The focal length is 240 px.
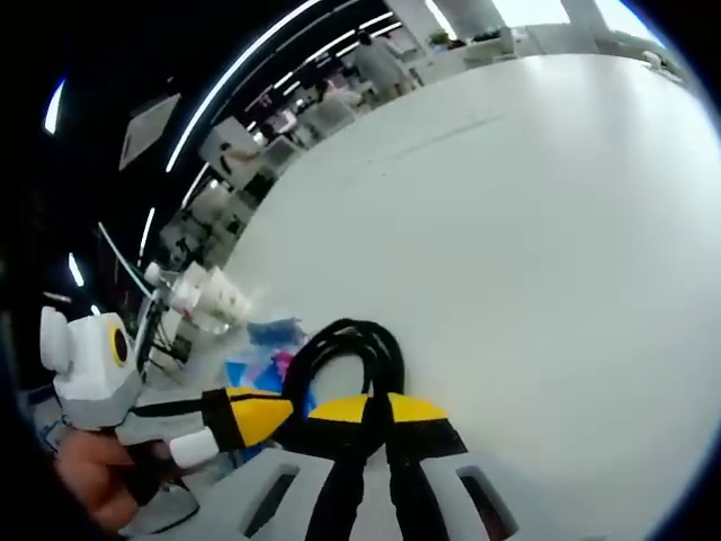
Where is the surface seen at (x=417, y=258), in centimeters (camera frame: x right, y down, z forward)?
(3.9, -1.8, 19.7)

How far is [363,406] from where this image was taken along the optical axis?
9.0 centimetres

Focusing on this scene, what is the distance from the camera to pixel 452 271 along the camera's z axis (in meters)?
0.170

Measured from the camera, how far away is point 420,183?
26.1 cm

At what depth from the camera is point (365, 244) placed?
25.2 cm

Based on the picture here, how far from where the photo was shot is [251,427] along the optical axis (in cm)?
11.6

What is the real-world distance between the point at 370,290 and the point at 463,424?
13.4 centimetres

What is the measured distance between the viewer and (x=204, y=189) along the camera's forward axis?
11.120 ft

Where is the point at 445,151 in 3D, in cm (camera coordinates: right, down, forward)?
(9.9, -17.2, 27.4)

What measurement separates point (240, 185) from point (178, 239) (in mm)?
2143

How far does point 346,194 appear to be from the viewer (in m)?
0.363

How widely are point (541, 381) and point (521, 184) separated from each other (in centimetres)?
16.7

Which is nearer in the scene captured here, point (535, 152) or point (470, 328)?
point (470, 328)

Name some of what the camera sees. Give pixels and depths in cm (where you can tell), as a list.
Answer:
- cable [344,344]
- bag [261,358]: 19.6 cm

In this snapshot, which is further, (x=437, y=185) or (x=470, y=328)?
(x=437, y=185)

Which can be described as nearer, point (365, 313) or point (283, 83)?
point (365, 313)

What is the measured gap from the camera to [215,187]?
3460 mm

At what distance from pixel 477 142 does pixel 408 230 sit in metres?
0.165
